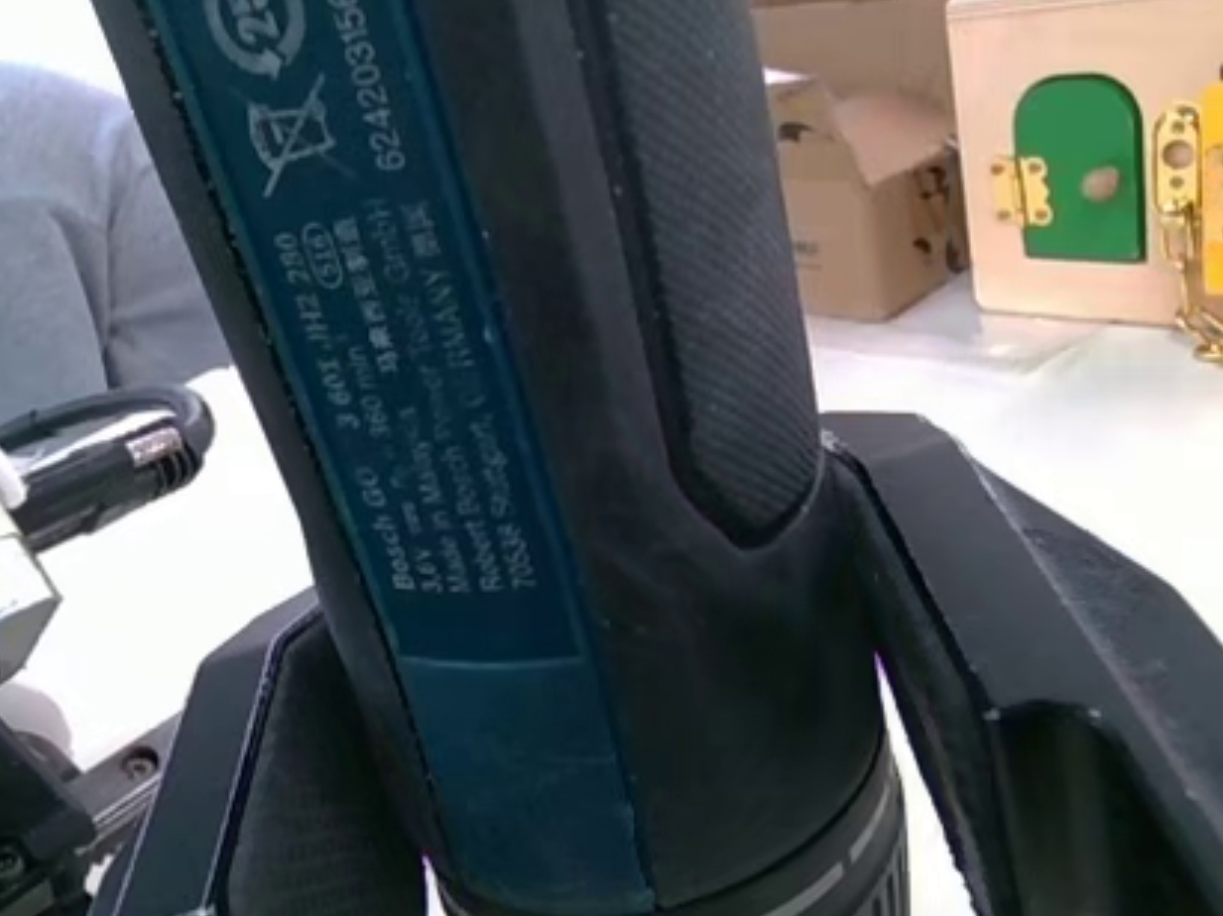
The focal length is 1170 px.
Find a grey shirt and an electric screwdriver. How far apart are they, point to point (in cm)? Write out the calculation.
Grey shirt: at (34, 251), depth ≈ 86.4 cm
Electric screwdriver: at (427, 16), depth ≈ 5.5 cm
Offset across the image ≈ 38.7 cm
Depth offset = 86.4 - 5.5 = 80.9 cm
Total distance = sqrt(offset across the image^2 + depth offset^2) = sqrt(38.7^2 + 80.9^2) = 89.7 cm
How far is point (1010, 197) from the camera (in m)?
0.421
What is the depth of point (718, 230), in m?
0.062
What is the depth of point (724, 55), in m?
0.061
